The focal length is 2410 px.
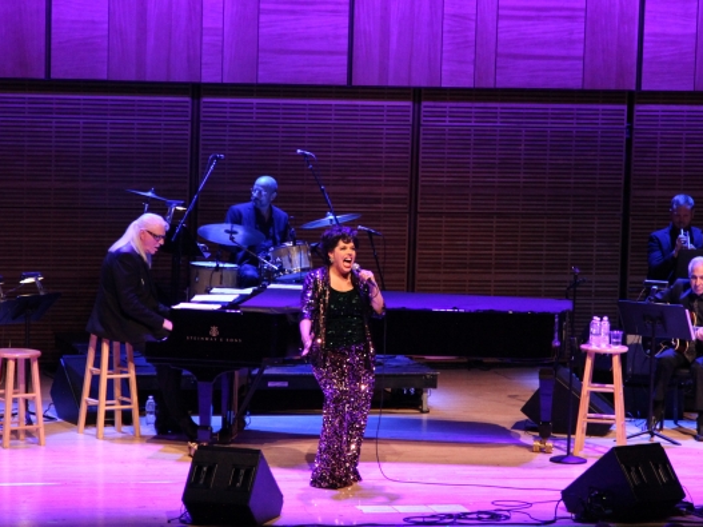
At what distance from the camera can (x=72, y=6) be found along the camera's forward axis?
19.2m

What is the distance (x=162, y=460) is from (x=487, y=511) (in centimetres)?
289

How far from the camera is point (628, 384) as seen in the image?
1633 centimetres

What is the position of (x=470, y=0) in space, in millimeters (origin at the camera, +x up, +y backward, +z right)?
(2164, -19827, 978)

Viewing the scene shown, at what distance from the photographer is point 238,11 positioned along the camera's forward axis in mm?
19517

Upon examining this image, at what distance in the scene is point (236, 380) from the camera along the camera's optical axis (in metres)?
14.4

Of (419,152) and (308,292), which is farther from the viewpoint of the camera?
(419,152)

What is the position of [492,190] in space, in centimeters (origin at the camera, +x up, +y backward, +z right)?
(62, -2050, 120)

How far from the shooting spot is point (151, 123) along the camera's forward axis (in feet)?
64.7

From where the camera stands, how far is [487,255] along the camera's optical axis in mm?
20639

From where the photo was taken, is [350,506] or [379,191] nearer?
[350,506]

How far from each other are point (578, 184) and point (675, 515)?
9676 mm

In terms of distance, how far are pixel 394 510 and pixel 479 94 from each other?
9.50 m

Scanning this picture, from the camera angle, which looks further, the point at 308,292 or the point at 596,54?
the point at 596,54

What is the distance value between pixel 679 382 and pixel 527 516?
5147 mm

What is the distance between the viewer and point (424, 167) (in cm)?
2030

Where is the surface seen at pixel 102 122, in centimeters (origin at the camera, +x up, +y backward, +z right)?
(115, -1966, -204)

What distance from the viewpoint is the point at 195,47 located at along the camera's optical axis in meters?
19.5

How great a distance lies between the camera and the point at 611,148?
20.5 m

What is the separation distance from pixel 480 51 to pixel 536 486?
26.7ft

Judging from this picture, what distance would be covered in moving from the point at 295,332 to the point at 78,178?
22.2 feet
